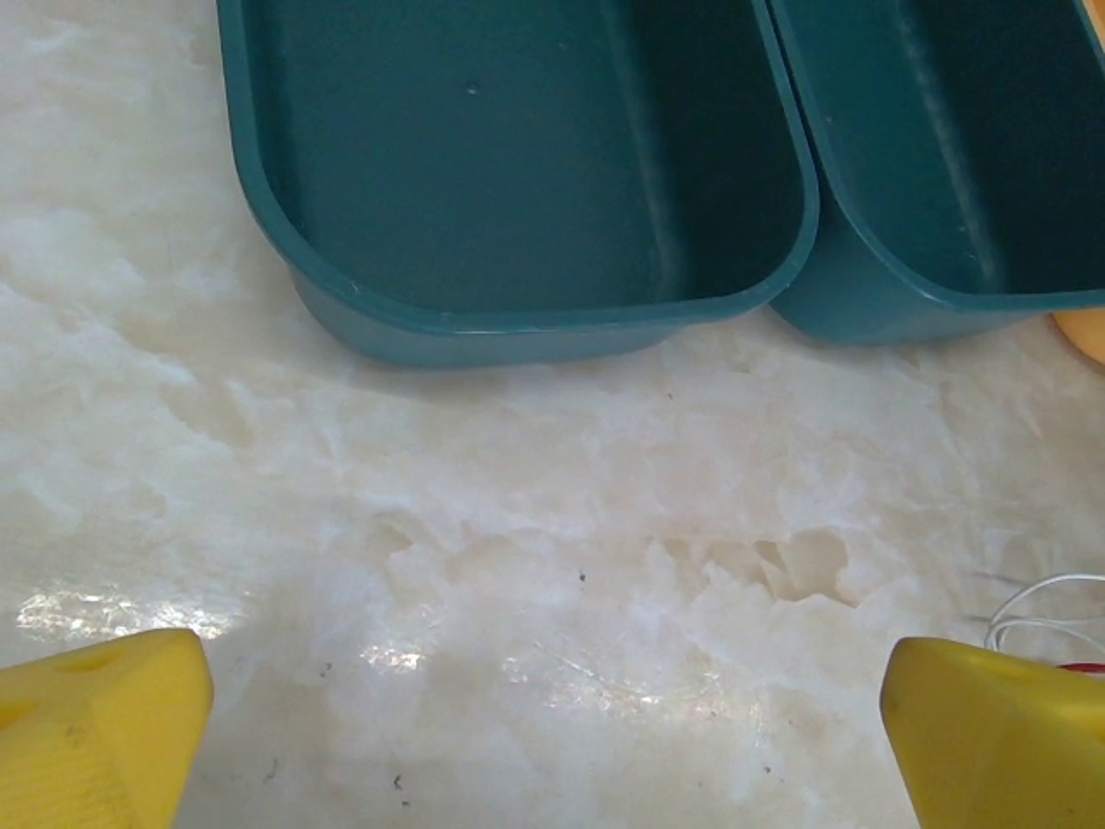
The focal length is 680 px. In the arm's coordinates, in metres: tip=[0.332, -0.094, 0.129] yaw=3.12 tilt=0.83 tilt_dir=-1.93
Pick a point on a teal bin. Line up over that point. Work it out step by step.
Teal bin: at (518, 329)
Spot straight below the gripper: (410, 653)
Gap right in the image ~ 0.009 m
Gap up in the image ~ 0.074 m
Image right, in the arm's axes = (cos(yaw), sin(yaw)) = (cos(3.12), sin(3.12)) = (-1.000, 0.022)
Image up, in the arm's axes = (-sin(yaw), cos(yaw)) = (-0.022, -1.000)
Move = gap right * image right + gap up * image up = 0.009 * (-1.000, 0.022) + 0.074 * (-0.022, -1.000) = (-0.011, -0.074) m
New position = tip + move = (0.332, -0.094) + (-0.011, -0.074) = (0.321, -0.168) m
Length of the move = sqrt((-0.011)**2 + (-0.074)**2) = 0.075 m
Lined up to begin with (within 0.02 m)? 0.075 >= 0.02, so no
